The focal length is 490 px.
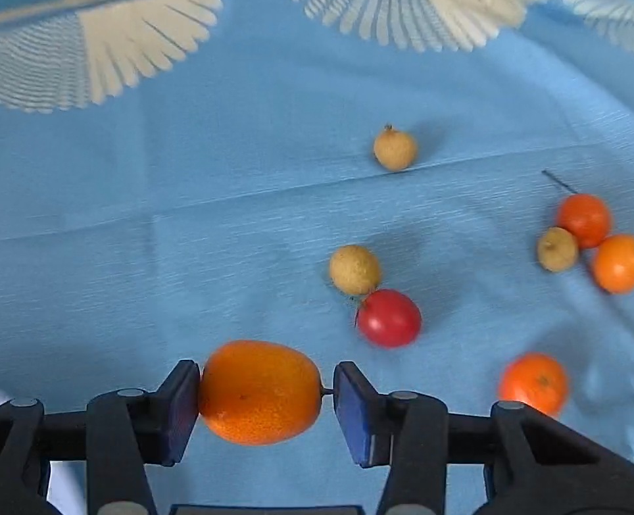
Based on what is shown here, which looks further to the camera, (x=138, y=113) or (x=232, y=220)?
(x=138, y=113)

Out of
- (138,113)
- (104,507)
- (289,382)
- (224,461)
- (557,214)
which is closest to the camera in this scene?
(104,507)

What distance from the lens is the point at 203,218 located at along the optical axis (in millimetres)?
285

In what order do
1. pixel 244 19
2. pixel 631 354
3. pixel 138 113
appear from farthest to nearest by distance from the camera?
pixel 244 19, pixel 138 113, pixel 631 354

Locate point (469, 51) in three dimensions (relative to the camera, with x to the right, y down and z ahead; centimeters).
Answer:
(12.8, -16.7, 36.4)

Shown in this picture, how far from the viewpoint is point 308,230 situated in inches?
11.21

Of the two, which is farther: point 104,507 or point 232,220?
point 232,220

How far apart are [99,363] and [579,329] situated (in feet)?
0.91

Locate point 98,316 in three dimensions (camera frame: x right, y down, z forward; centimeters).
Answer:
(-12.2, 3.3, 25.4)

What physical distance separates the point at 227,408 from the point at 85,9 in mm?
371

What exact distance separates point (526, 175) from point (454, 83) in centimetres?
9.1

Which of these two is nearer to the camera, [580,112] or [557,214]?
[557,214]

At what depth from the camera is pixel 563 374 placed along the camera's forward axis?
227mm

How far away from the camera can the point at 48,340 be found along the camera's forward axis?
0.24 meters

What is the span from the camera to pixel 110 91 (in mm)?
325

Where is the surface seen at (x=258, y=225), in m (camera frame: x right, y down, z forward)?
(-0.034, -0.019, 0.285)

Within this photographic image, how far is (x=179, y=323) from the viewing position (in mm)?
255

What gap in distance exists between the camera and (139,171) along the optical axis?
0.30 meters

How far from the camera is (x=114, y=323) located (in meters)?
0.25

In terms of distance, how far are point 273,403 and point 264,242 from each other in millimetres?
158

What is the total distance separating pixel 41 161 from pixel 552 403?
0.35 metres

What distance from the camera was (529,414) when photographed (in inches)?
3.67

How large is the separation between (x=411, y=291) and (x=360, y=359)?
49mm
